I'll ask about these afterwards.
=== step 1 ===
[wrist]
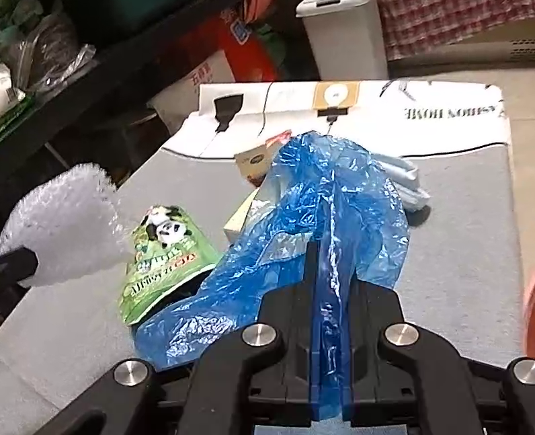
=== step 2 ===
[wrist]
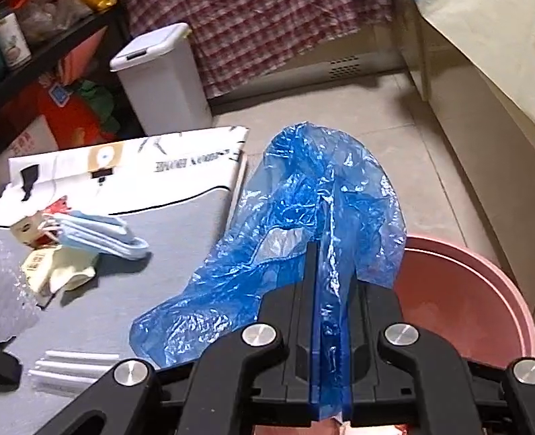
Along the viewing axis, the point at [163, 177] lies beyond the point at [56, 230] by 0.12 m.
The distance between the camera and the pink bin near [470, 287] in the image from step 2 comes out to 0.34 m.
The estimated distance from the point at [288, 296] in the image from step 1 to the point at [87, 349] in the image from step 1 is 0.31 m.
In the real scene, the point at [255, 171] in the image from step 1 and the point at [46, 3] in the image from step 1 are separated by 0.51 m, point to point.
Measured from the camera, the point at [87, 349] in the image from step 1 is 0.34 m away.
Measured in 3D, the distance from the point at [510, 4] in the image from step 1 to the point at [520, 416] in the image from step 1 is 1.20 m.
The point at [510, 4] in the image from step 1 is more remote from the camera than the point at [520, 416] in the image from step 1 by 0.82 m.
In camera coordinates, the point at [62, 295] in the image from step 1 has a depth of 0.39 m.
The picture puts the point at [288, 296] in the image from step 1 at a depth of 0.10 m.
